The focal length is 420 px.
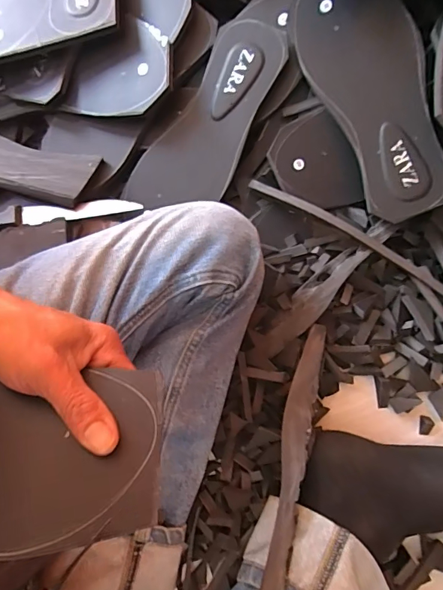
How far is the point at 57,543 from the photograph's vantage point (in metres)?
0.20

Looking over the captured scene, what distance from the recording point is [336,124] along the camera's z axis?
0.45 meters

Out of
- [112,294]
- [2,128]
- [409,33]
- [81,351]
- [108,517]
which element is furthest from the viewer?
[2,128]

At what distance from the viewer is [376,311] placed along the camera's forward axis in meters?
0.46

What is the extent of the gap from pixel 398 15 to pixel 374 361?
1.098 ft

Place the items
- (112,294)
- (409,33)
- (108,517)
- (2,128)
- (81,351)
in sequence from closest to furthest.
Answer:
(108,517) → (81,351) → (112,294) → (409,33) → (2,128)

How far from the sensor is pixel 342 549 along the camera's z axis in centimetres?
35.4

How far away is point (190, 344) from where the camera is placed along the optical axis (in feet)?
1.19

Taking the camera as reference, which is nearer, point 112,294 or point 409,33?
point 112,294

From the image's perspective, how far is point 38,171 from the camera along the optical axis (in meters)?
0.47

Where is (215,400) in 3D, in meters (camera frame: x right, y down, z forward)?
(-0.007, 0.101, 0.397)

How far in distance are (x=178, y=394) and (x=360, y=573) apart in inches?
8.53

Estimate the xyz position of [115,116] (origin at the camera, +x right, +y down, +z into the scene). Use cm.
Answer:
(-11.7, -19.4, 46.7)

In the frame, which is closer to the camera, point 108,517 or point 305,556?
point 108,517

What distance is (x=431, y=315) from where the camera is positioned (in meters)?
0.45

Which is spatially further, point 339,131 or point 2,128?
point 2,128

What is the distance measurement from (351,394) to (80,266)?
0.31 meters

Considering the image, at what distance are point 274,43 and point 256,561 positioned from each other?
49.6 cm

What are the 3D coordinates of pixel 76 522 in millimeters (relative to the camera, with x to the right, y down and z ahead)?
(-76, 119, 210)

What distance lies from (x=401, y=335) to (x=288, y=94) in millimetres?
283

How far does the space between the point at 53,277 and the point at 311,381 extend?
0.27 meters

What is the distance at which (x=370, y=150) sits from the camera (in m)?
0.44

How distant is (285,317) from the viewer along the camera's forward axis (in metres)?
0.45
